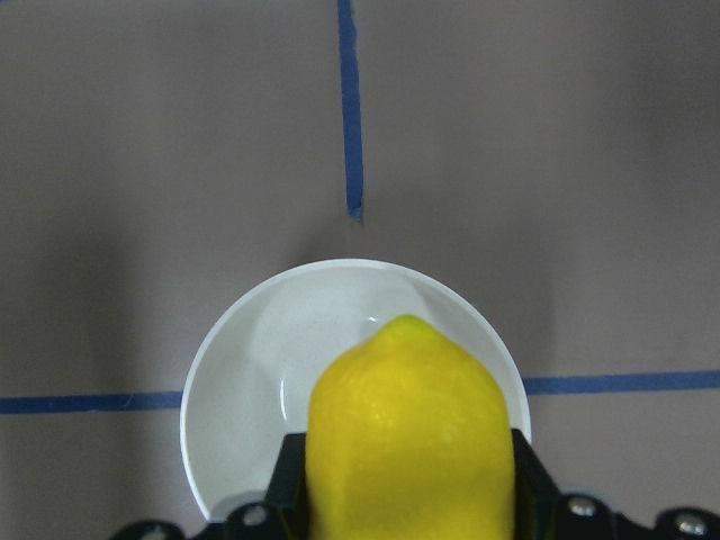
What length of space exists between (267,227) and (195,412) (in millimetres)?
109

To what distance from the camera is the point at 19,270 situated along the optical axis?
0.305 m

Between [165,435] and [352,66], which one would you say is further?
[165,435]

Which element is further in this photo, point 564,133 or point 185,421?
point 564,133

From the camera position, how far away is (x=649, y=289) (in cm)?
28.4

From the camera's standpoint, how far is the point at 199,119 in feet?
0.960

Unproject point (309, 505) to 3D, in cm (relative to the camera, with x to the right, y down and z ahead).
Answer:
(-1.3, 5.9, 13.2)

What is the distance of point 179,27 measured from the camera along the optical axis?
0.290m

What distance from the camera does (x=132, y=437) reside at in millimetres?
308

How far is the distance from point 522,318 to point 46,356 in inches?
10.88

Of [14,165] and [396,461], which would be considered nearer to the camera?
[396,461]

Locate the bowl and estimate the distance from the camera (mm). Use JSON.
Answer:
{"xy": [266, 370], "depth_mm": 276}

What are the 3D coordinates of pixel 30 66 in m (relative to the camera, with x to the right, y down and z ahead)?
(-0.189, -0.116, 0.296)

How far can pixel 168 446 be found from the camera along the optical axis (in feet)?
1.007

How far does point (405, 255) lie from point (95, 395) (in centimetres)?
20.0

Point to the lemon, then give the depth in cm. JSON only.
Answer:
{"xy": [411, 433], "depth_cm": 12.6}

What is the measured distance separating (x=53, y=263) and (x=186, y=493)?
0.155 metres

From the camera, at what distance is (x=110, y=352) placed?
305mm

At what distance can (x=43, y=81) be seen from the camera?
0.972 feet
